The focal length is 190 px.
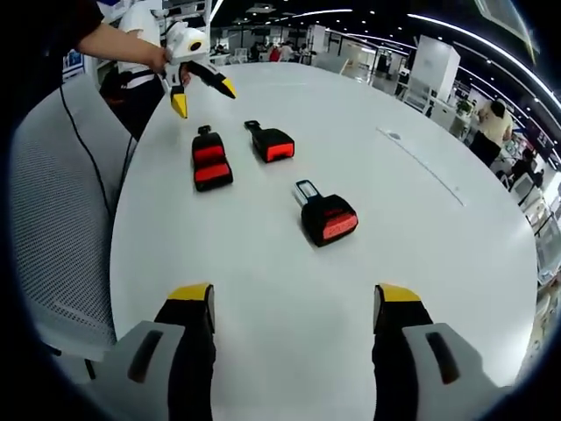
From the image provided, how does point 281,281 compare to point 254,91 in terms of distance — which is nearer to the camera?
point 281,281

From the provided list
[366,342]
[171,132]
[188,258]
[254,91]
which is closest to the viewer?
[366,342]

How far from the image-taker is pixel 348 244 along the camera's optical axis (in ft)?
0.649

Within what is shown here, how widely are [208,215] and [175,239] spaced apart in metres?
0.050

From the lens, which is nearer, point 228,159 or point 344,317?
point 344,317

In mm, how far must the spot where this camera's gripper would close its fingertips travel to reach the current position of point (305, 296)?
38

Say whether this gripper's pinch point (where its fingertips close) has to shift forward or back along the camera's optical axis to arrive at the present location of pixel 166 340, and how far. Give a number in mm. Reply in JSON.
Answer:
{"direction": "back", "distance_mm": 78}

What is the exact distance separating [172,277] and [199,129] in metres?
0.319

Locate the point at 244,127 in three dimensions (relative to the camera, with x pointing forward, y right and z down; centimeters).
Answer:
(37.3, -9.5, -18.1)

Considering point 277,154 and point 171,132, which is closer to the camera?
point 277,154

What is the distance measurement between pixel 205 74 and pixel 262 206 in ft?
0.947

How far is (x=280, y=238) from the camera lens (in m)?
0.198

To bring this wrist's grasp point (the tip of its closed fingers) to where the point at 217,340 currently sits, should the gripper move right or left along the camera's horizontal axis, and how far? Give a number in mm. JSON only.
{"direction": "left", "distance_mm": 63}

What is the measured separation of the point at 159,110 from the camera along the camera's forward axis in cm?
49.8

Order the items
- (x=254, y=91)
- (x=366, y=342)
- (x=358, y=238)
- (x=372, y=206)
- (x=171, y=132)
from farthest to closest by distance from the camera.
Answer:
1. (x=254, y=91)
2. (x=171, y=132)
3. (x=372, y=206)
4. (x=358, y=238)
5. (x=366, y=342)

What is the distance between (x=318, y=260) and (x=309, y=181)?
0.369ft

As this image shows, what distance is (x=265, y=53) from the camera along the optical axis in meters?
3.534

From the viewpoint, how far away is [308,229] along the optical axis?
20.1cm

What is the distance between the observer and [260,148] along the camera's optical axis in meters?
0.273

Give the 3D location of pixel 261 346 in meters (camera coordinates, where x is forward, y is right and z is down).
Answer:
(0.123, -0.021, 0.114)

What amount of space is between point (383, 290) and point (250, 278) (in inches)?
4.66

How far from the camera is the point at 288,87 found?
664mm

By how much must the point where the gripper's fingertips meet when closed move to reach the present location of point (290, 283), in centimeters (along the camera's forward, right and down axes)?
(3.9, -0.1, 0.7)

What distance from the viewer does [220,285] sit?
0.156 m

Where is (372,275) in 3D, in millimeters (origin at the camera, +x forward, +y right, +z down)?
(173, 90, 70)

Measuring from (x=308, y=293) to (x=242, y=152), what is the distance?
248 mm

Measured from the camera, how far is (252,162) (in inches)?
11.16
